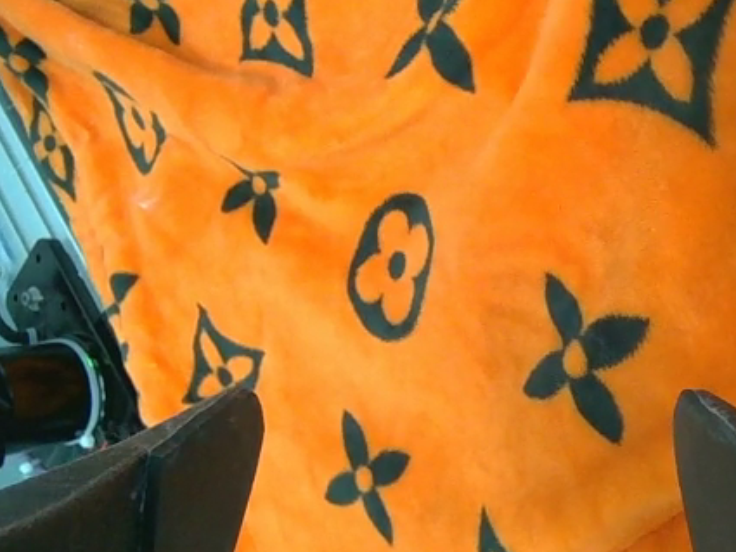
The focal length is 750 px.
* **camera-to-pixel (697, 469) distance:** 12.3 centimetres
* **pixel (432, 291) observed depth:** 28.7 centimetres
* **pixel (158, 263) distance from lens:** 42.5 centimetres
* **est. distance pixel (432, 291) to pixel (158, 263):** 19.2 centimetres
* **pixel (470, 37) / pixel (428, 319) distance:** 10.4 centimetres
